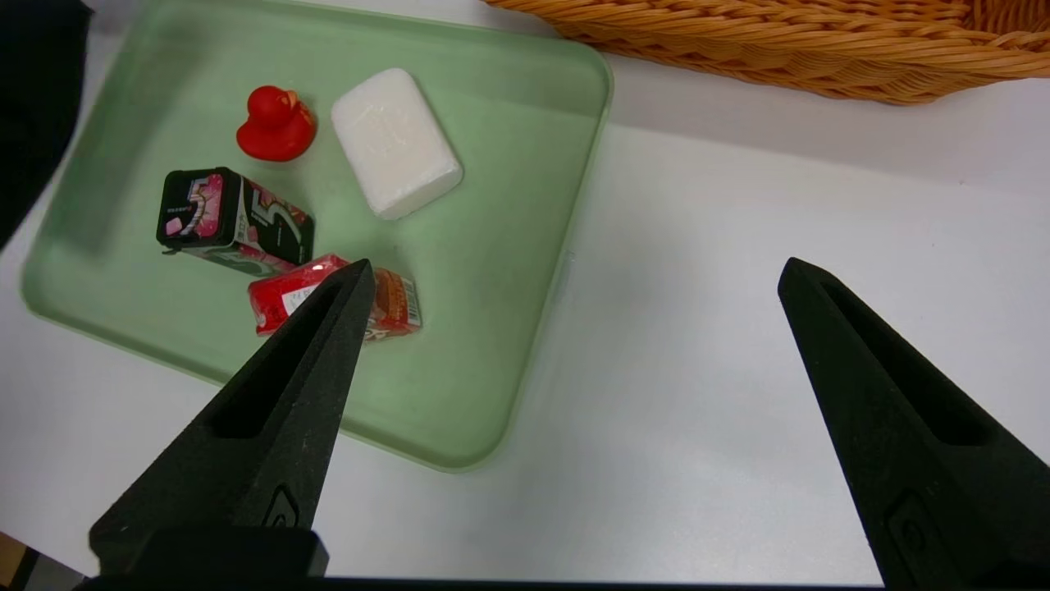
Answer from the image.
Which direction of camera yaw, left or right, would take the black gum box @ column 235, row 220 farther from the middle of the image?
=> Right.
Is a leftward sweep from the image centre the one that risks meeting the black gum box @ column 235, row 220?
=> Yes.
